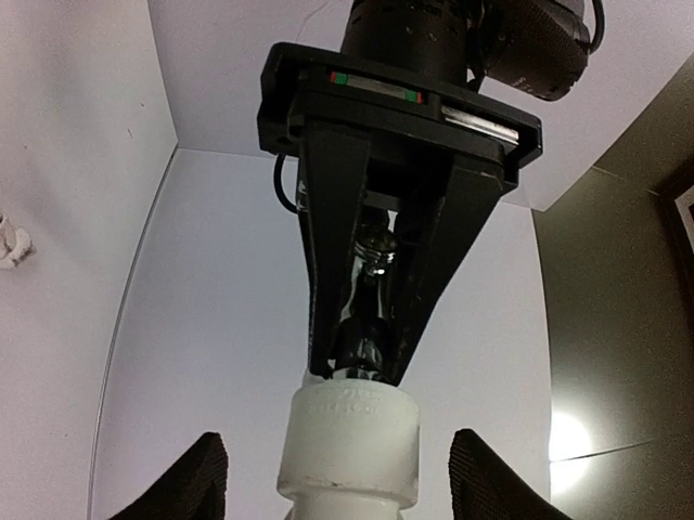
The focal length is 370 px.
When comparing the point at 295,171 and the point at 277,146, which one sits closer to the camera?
the point at 277,146

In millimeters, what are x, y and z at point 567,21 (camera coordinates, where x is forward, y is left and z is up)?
(136, -115, 120)

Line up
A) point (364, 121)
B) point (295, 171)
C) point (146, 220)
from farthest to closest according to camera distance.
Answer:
point (295, 171), point (146, 220), point (364, 121)

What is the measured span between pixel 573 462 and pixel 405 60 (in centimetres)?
95.8

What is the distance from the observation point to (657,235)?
1110mm

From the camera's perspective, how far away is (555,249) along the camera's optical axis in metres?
0.930

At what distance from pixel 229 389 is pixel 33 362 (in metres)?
0.354

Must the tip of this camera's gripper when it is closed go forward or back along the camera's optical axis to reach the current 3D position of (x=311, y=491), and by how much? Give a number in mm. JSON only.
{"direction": "back", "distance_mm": 19}

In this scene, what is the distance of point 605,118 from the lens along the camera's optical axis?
1.981 ft

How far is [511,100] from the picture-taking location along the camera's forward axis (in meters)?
0.617

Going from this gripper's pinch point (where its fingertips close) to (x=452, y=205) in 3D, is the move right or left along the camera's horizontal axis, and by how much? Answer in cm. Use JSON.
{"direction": "right", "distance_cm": 3.2}

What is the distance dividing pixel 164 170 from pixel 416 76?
74.4 cm

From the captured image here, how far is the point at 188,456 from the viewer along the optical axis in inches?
3.00

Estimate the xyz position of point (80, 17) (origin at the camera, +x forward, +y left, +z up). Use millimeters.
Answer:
(309, 312, 294)

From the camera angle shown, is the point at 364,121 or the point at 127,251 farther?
the point at 127,251

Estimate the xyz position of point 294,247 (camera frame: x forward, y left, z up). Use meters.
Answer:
(0.766, 0.092, 0.027)

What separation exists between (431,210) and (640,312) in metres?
1.247

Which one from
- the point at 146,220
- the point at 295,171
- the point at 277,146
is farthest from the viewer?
the point at 295,171

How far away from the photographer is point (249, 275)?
72.2 cm

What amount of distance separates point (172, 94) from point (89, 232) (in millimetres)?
360

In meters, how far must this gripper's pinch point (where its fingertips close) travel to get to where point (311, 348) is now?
0.033

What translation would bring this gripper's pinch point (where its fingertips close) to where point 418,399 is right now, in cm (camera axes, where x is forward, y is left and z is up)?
(57.7, -14.8, -21.3)

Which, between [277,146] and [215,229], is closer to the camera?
[277,146]

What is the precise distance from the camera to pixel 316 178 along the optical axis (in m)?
0.103

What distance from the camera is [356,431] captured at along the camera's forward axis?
80 mm

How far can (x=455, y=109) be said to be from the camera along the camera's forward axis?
0.112 m

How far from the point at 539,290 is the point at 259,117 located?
0.889m
